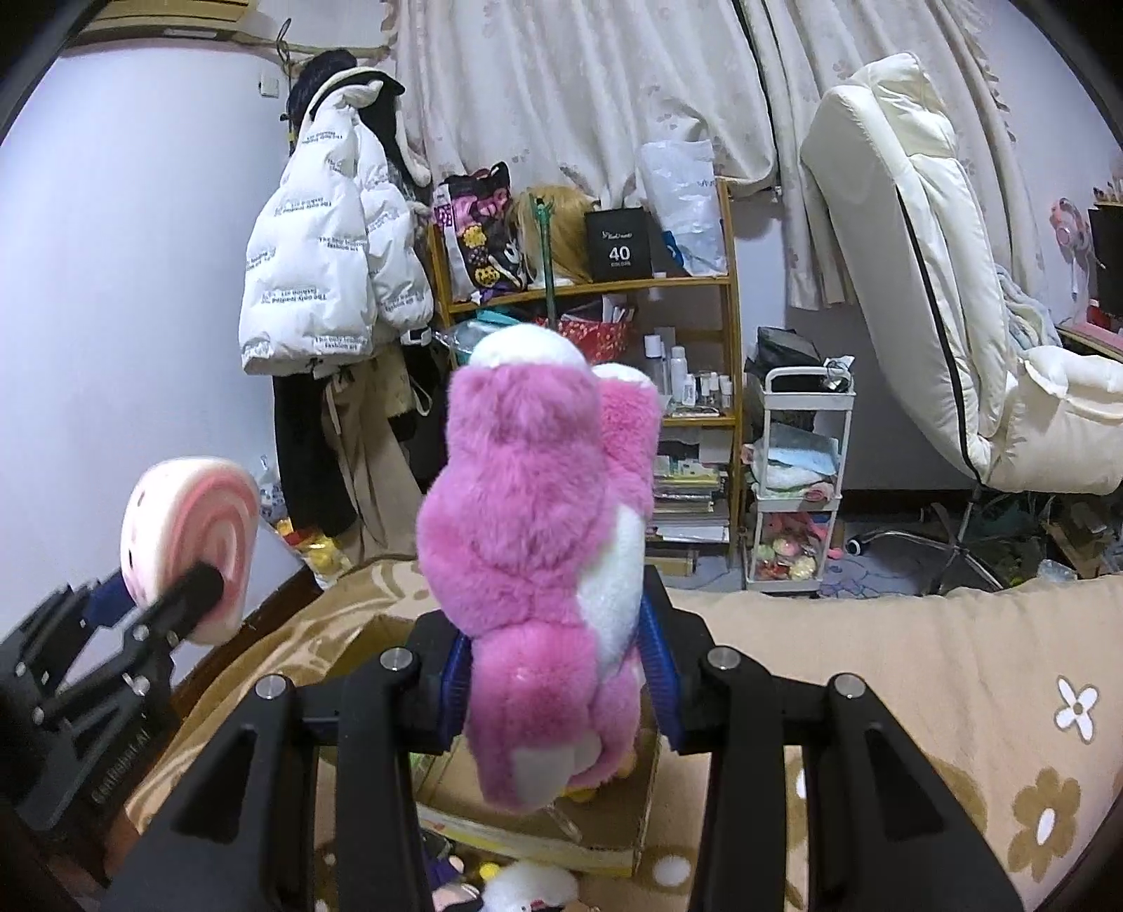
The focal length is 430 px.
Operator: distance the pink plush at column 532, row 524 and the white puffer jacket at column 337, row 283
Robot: 33.2 inches
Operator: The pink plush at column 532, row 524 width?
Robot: 1.9 inches
